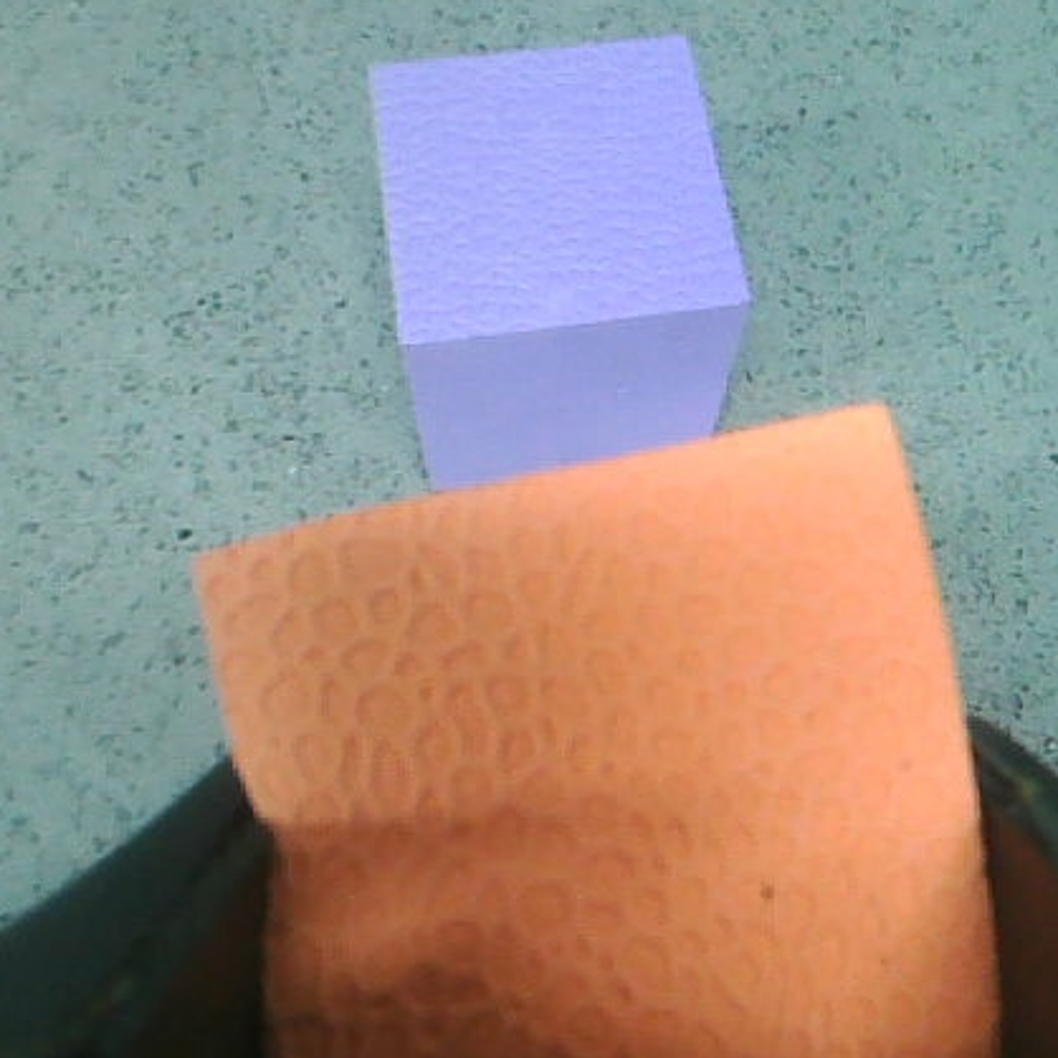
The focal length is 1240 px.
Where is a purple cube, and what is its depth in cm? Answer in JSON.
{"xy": [553, 236], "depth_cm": 21.5}
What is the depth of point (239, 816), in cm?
9.2
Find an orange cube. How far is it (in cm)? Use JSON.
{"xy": [608, 806], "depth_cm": 9.3}
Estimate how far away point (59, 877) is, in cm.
22.7
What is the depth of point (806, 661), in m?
0.097
